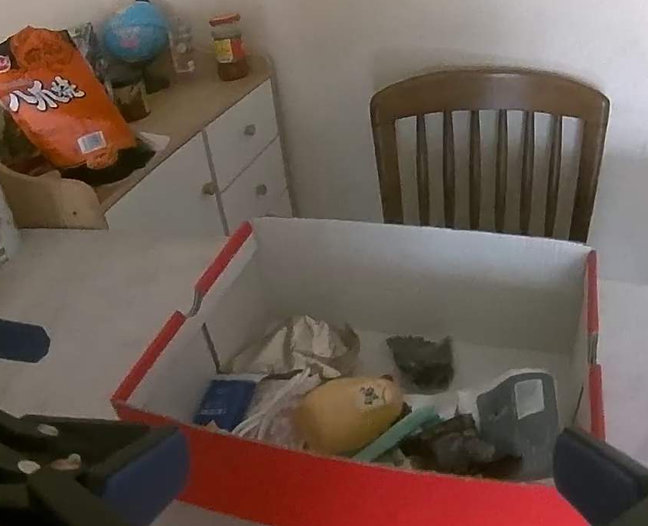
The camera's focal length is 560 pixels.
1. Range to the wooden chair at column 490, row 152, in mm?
1088 millimetres
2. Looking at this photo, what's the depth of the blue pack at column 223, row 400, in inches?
15.5 inches
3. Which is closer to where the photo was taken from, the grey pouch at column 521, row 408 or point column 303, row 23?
the grey pouch at column 521, row 408
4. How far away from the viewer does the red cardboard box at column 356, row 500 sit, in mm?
285 millimetres
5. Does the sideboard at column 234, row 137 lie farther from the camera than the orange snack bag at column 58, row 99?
yes
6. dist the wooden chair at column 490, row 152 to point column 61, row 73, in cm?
80.0 centimetres
